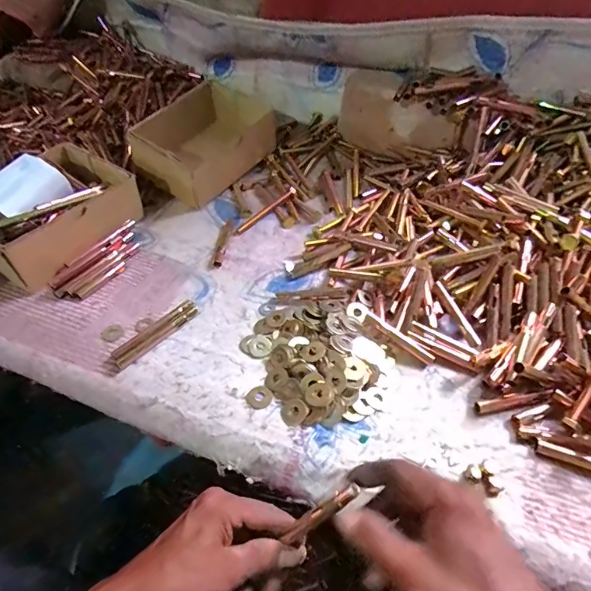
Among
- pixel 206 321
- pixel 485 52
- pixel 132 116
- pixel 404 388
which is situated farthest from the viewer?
pixel 132 116

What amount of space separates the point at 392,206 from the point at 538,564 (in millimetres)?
434

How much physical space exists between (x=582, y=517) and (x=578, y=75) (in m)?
0.590

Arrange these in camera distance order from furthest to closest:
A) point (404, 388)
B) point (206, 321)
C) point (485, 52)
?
point (485, 52) > point (206, 321) > point (404, 388)

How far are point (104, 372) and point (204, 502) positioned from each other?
195mm

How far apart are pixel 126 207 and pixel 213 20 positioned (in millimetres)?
352

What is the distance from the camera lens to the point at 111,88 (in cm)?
71.4

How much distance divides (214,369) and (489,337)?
29.7 cm

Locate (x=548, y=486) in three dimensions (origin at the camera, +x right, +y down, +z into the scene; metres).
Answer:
(0.219, 0.166, 0.361)

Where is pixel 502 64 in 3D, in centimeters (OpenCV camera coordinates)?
(29.7, -33.3, 60.0)

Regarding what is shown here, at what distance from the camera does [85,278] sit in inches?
19.62

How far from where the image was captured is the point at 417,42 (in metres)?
0.613

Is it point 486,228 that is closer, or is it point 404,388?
point 404,388

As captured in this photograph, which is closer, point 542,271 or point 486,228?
point 542,271

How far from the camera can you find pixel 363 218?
58.7 cm

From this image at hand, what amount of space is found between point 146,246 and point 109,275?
0.063 meters

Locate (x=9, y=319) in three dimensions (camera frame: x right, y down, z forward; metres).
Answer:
(-0.320, 0.027, 0.465)

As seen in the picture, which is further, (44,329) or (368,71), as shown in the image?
(368,71)

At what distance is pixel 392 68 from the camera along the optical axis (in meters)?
0.638

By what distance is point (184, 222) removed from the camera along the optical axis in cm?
58.3

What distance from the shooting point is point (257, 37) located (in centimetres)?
65.9

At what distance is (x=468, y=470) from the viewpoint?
36.6 centimetres

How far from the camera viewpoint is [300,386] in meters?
0.411
